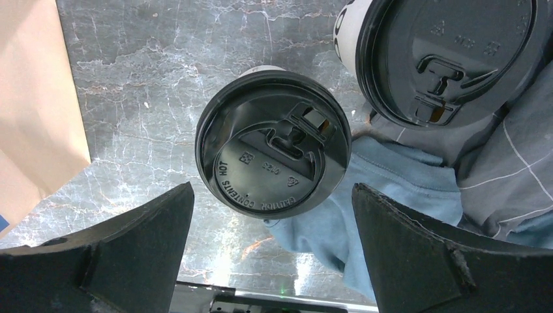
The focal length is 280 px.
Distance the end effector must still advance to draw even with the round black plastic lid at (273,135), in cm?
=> About 1.8 cm.
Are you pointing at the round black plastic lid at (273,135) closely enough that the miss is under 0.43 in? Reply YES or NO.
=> NO.
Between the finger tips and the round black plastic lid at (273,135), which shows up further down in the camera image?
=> The finger tips.
